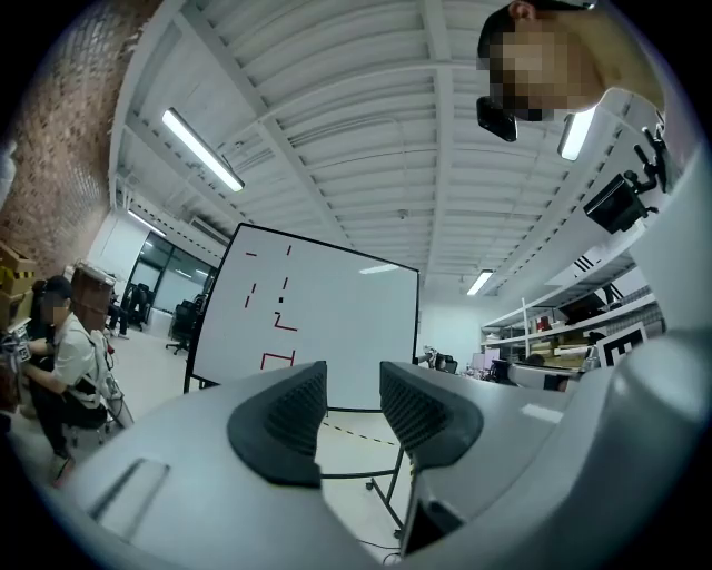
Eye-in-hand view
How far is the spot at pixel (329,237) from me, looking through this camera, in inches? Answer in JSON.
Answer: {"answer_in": 121.6}
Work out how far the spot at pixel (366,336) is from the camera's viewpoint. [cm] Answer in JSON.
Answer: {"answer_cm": 88.6}
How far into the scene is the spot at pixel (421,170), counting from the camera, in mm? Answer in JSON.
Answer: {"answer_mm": 1565}
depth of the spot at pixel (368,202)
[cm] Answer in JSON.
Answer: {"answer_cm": 215.7}
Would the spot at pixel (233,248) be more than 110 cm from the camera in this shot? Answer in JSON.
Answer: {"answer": false}
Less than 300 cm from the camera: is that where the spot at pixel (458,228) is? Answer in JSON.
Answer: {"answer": true}
